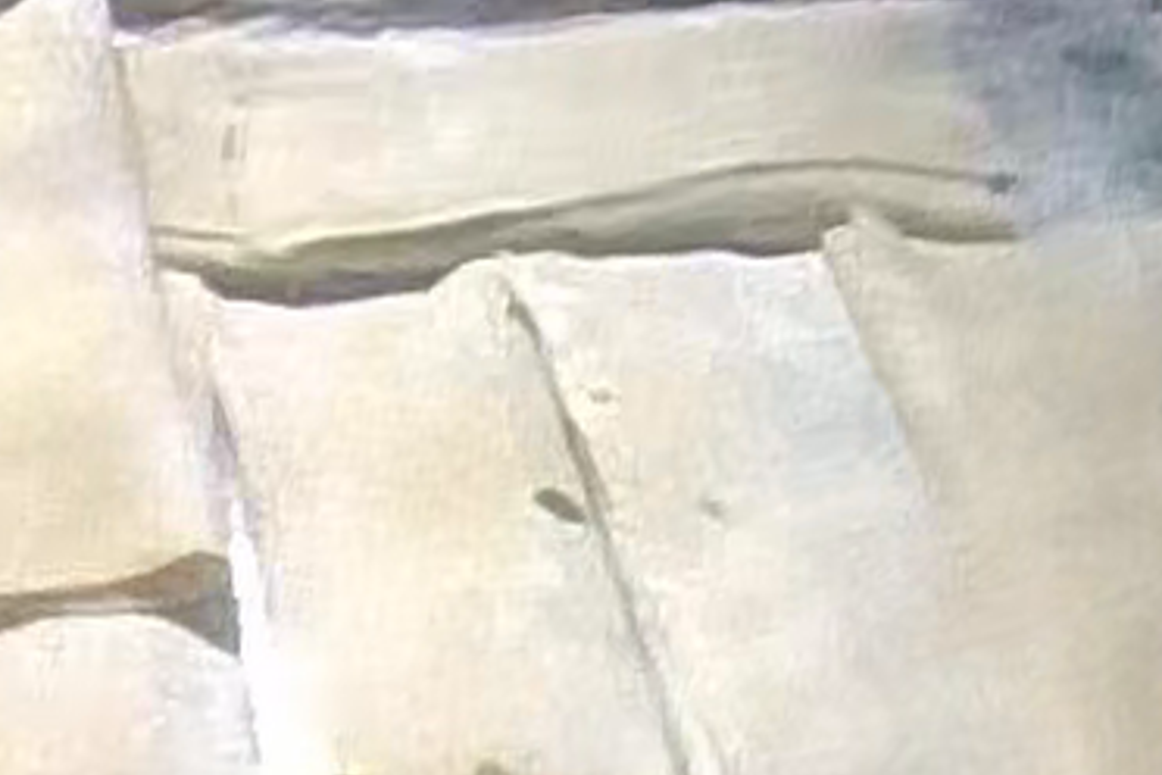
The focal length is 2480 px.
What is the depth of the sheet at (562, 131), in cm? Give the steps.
Edge pixels: (145, 160), (991, 120)
Physical size ≈ 24.9 cm
Apparent size = √((991 − 145)² + (160 − 120)²) = 847 px
Distance from the camera = focal length × physical size / apparent size = 2480 × 24.9 / 847 = 72.9 cm
